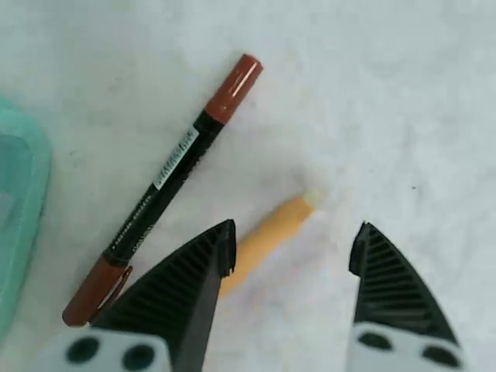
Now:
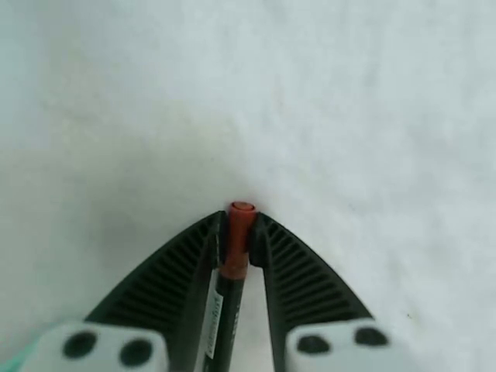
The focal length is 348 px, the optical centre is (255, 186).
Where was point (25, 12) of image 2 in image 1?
out of view
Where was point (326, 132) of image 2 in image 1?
out of view
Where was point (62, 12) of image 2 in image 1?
out of view
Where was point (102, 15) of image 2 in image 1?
out of view
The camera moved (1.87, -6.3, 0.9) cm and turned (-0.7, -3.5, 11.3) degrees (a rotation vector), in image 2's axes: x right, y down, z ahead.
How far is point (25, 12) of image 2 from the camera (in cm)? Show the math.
Same point in image 1: out of view, so can't triangulate
Depth ≈ 11.2 cm
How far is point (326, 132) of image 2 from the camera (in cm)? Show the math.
Same point in image 1: out of view, so can't triangulate
Depth ≈ 11.1 cm
